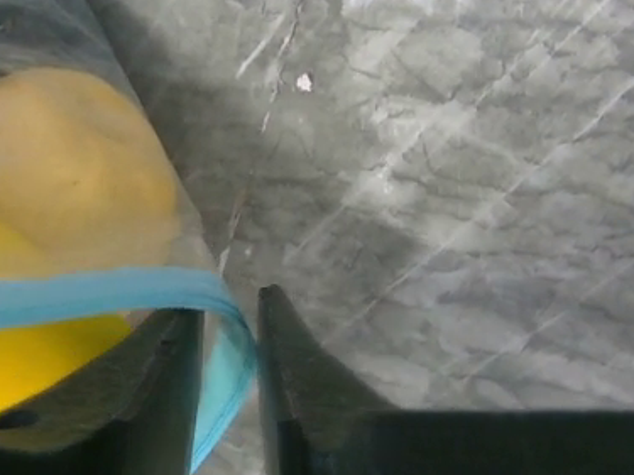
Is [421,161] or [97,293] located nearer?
[97,293]

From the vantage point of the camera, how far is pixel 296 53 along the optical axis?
20.0cm

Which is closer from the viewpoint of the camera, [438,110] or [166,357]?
[166,357]

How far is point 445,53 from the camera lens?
183mm

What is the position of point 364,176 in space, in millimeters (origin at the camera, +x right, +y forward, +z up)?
(14, 203, 19)

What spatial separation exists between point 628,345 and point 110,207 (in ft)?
0.463

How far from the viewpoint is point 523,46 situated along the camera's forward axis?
175 mm

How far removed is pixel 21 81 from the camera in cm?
15.7

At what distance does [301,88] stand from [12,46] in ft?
0.276

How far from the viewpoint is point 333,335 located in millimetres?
224

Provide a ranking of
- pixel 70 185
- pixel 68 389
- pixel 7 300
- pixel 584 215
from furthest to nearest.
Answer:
pixel 584 215 → pixel 70 185 → pixel 7 300 → pixel 68 389

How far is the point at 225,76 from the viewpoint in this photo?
8.33 inches

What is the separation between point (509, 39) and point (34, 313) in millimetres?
135

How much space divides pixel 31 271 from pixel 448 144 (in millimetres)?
119

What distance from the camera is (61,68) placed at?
170mm

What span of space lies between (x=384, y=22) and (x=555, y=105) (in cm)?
5.1

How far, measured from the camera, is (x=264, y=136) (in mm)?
213

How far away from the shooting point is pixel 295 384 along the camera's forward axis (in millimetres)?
90

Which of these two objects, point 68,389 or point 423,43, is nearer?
point 68,389

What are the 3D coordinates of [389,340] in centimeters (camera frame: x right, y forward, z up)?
(2.3, 21.7, -3.3)

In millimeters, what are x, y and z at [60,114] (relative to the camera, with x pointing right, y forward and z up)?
(-62, 154, 30)

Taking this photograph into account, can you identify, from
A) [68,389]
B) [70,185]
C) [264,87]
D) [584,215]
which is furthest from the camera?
[264,87]
